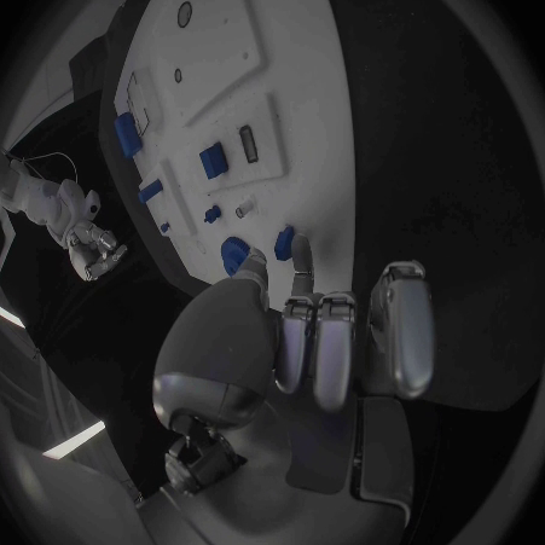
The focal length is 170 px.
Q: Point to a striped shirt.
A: I can't spot any striped shirt.
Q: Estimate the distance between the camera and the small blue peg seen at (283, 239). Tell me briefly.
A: Depth: 13.5 centimeters.
